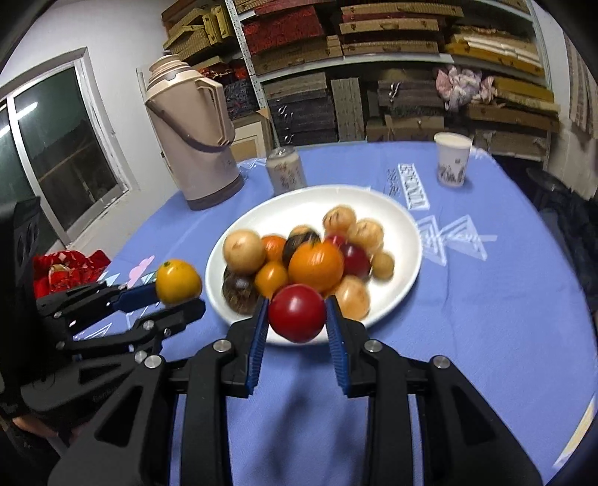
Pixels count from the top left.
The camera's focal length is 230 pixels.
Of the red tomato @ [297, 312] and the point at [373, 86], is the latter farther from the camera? yes
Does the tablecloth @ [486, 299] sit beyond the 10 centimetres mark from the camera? yes
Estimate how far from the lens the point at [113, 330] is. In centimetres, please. 26.9 centimetres
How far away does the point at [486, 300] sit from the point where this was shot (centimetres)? 17.3 centimetres
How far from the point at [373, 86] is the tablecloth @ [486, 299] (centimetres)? 155.3 centimetres
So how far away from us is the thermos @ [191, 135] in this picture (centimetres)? 38.6 centimetres
